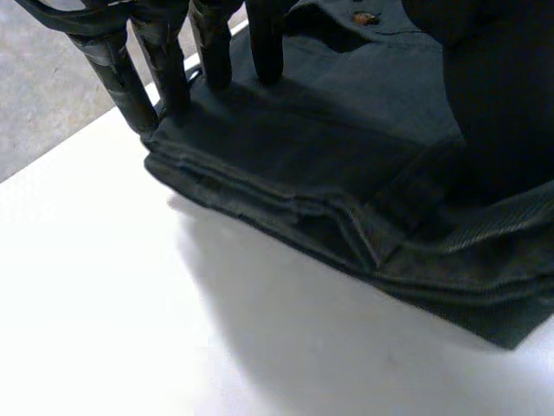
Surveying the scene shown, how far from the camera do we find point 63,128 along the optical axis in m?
0.543

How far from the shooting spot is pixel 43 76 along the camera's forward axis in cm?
50.7

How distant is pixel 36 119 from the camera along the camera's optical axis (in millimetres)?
520

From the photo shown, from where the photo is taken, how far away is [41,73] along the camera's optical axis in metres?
0.504

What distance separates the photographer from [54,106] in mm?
527

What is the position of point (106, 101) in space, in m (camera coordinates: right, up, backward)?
(-0.287, 0.182, -0.564)

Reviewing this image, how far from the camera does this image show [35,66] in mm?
497

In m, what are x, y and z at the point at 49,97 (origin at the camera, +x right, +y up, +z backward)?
(-0.352, 0.175, -0.519)

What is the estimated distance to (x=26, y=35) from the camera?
48.0 centimetres

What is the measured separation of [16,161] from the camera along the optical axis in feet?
1.719

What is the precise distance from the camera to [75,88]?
21.03 inches

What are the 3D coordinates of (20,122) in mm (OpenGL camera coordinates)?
(-390, 134, -510)
